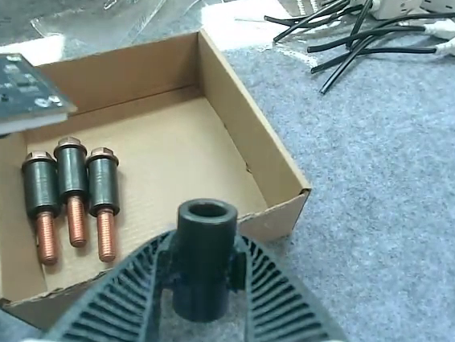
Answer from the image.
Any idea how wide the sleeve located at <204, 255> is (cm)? 1.9
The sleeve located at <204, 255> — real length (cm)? 4.0
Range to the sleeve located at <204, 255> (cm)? 11.1
